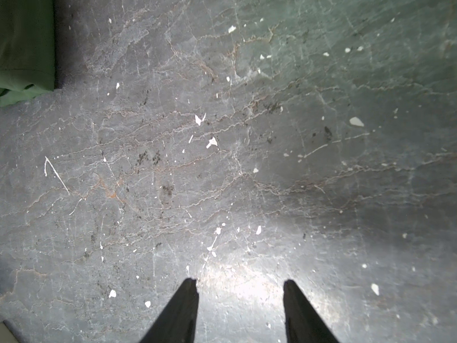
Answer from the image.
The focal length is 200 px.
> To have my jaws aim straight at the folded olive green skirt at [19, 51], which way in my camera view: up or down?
up
